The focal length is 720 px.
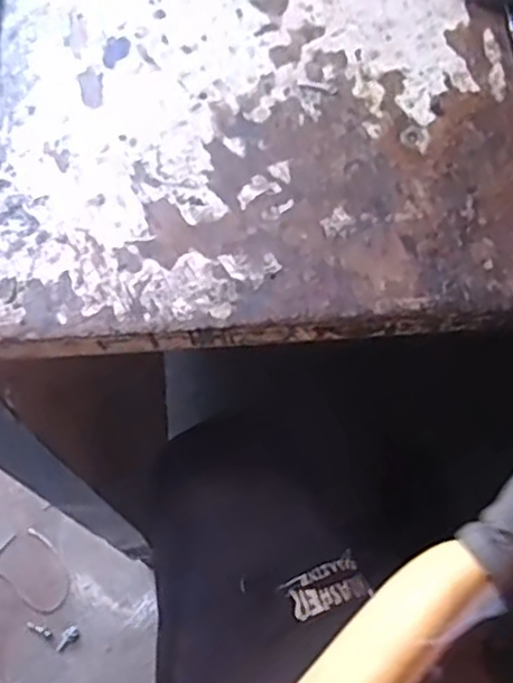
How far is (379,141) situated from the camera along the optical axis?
0.466 metres

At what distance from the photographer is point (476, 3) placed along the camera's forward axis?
19.97 inches

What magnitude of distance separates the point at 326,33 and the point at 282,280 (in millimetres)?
193

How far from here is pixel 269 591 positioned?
1.578 feet

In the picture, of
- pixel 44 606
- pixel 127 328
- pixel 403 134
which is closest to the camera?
pixel 127 328

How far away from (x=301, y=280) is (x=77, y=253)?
133 mm

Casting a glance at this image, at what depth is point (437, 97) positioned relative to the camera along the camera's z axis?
1.568ft

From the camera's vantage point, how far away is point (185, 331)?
0.417m

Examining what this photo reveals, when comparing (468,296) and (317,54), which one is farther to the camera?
(317,54)

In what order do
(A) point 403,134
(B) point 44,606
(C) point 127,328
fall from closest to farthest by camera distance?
(C) point 127,328 < (A) point 403,134 < (B) point 44,606

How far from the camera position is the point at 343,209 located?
444 mm

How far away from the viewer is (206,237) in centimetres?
44.0

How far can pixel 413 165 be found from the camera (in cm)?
45.6

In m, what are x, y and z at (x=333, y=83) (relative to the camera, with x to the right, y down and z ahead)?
(0.051, -0.168, 0.487)

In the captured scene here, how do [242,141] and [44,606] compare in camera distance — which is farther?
[44,606]

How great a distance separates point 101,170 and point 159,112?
0.056m

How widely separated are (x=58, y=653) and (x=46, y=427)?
547 mm

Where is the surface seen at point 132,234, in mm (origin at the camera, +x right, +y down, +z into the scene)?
(-73, -63, 443)

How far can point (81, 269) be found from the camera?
0.433 metres

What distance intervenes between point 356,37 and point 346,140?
0.086 meters

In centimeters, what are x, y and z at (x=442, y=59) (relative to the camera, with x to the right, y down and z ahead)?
(12.5, -18.6, 49.1)

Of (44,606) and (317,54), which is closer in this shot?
(317,54)

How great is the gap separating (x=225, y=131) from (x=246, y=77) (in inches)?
1.81
